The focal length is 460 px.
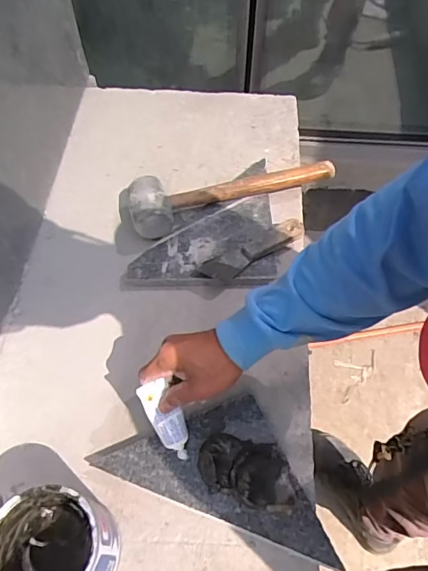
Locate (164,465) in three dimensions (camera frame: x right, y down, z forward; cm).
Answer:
(-5.8, 21.0, 53.3)

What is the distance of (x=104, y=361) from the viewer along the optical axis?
622 millimetres

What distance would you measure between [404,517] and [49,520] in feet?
2.115

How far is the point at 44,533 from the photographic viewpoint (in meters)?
0.504

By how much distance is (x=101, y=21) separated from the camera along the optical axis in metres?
1.073

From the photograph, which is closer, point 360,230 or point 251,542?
point 360,230

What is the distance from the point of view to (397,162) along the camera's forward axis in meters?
1.355

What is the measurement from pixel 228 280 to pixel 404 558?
3.073 feet

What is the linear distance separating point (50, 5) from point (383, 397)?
1.255 m

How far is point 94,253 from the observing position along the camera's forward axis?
2.355 ft

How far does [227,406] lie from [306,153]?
0.965 m

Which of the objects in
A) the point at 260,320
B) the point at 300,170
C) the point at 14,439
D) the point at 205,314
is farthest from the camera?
the point at 300,170

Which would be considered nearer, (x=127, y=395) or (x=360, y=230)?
(x=360, y=230)

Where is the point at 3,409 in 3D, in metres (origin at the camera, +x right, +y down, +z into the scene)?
(-0.273, 0.161, 0.592)

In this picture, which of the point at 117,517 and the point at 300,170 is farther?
the point at 300,170

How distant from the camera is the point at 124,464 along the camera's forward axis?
0.532m

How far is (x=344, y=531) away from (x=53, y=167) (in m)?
1.094

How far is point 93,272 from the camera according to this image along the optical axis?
702 millimetres

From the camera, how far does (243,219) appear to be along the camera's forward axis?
0.727 metres

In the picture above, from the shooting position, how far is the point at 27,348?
2.072 feet

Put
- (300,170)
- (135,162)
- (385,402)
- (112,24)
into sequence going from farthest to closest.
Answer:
(385,402) > (112,24) > (135,162) > (300,170)

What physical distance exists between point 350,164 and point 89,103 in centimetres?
79.9

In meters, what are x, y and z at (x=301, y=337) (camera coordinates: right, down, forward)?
(0.088, 0.053, 0.458)
